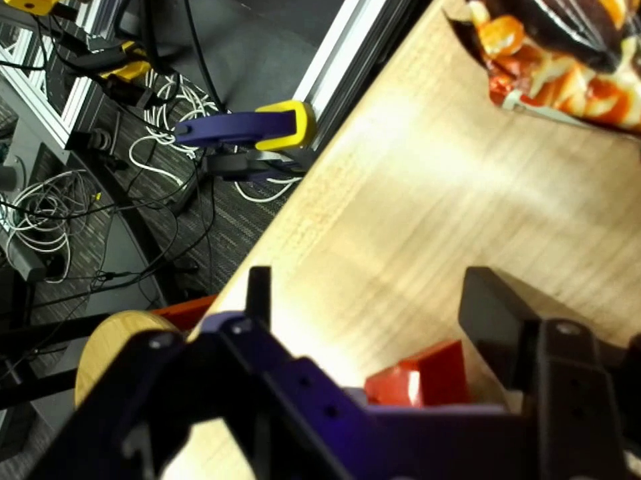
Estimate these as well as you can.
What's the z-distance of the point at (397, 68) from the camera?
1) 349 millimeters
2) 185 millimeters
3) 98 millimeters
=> 2) 185 millimeters
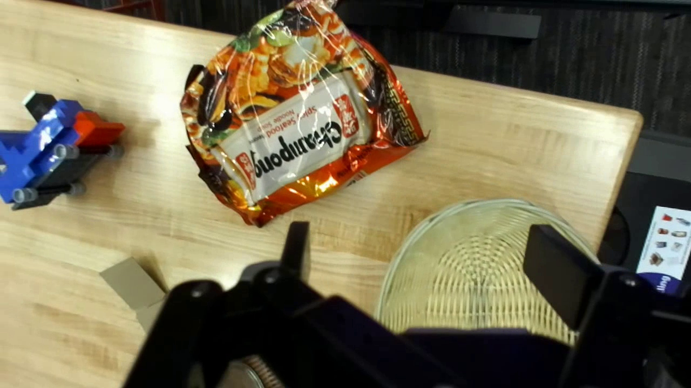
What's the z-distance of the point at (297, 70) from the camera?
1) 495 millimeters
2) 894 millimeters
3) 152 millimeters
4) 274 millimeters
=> 4) 274 millimeters
